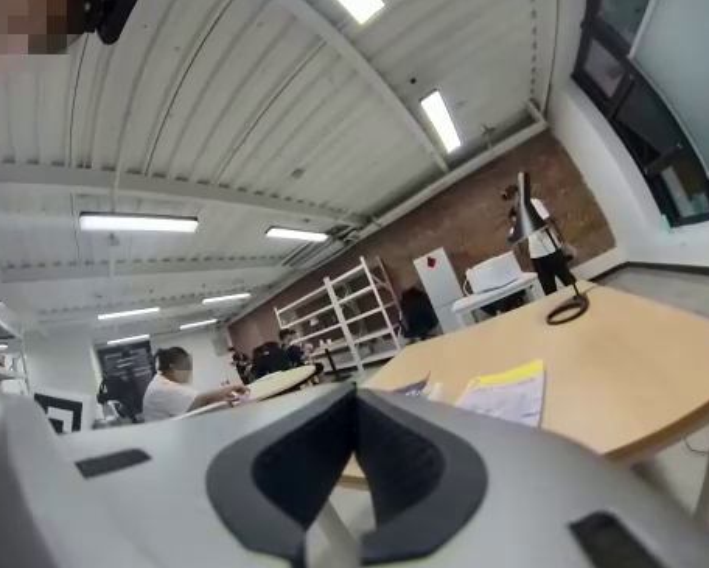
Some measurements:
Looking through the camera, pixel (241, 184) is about 244 centimetres away.
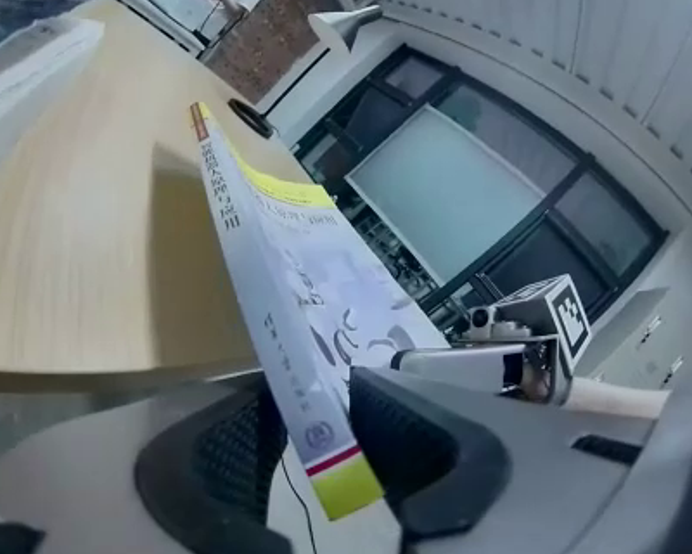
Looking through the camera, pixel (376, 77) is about 278 centimetres away.
